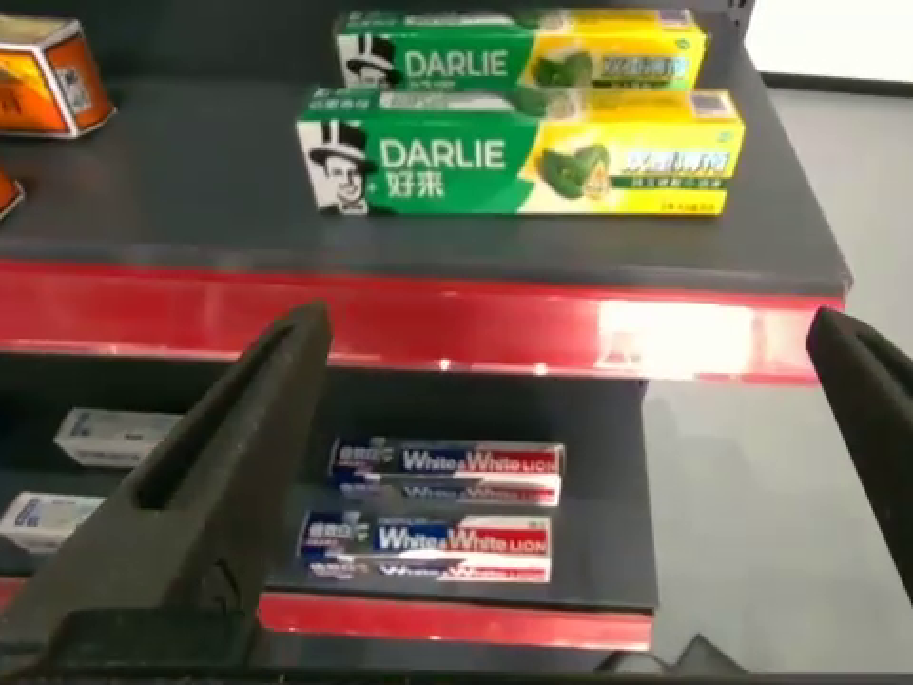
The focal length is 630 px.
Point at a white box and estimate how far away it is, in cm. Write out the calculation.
Pixel: (107, 438)
Edge pixels: (116, 466), (120, 411)
Size in pixels = sqrt((120 - 116)^2 + (466 - 411)^2) = 55 px
Real size: about 5.9 cm
Distance = focal length * real size / size in pixels = 630 * 5.9 / 55 = 67.6 cm
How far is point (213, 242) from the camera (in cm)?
26.5
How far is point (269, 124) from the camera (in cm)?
34.1
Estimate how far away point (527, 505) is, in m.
0.621
